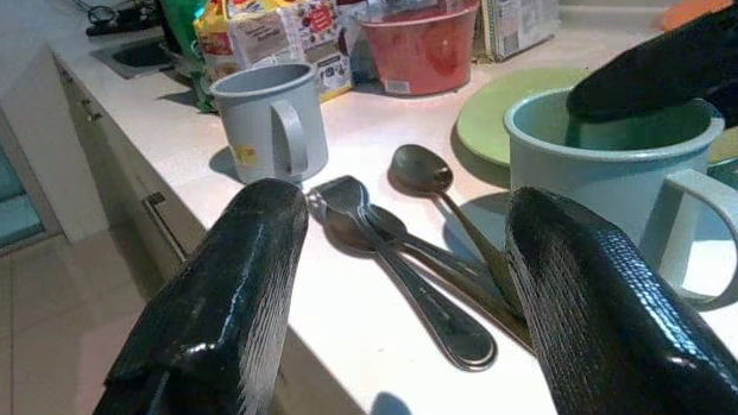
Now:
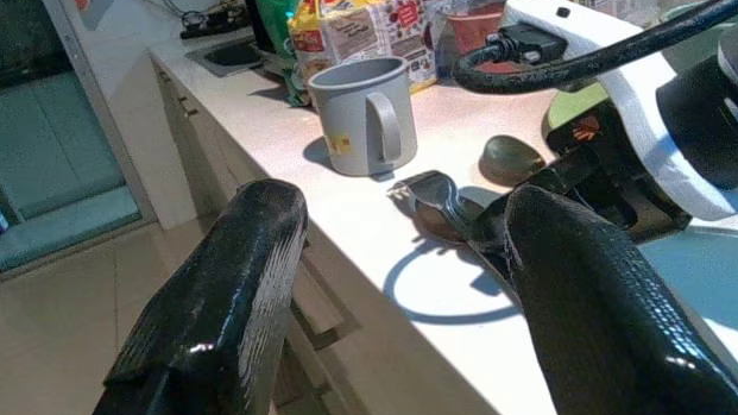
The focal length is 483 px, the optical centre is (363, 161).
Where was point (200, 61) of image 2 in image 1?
[106, 60]
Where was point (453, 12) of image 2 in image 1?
[367, 18]
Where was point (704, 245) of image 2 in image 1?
hidden
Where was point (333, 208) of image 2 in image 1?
hidden
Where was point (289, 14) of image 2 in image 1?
[196, 15]
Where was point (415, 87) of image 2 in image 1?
[329, 94]
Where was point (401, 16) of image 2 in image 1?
[314, 20]
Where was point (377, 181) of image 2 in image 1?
hidden
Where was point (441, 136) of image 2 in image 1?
[353, 143]
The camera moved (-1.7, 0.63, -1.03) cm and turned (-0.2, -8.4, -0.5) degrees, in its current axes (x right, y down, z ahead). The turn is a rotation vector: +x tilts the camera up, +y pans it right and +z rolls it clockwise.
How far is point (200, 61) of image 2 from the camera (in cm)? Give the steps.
Match in image 1: (106, 60)
Lens distortion: small
Without the rotation = (106, 60) rotated by (0.2, 8.4, 0.5) degrees = (192, 63)
Disparity in x = 192 − 200 = -8 px, too small to triangulate
Depth ≈ 111.4 cm
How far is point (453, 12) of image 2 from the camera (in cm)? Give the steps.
Match in image 1: (367, 18)
Lens distortion: small
Without the rotation = (367, 18) rotated by (0.2, 8.4, 0.5) degrees = (440, 15)
Disparity in x = 440 − 453 = -13 px
Pixels from centre = 440 − 363 = 77 px
Depth = (focal length × move right − pixels from centre × move ahead) / disparity = (483 × (-1.7) − 77 × (-1.03)) / (-13) = (-821.1 − (-79.31)) / (-13) = -741.79 / (-13) = 57.1 cm
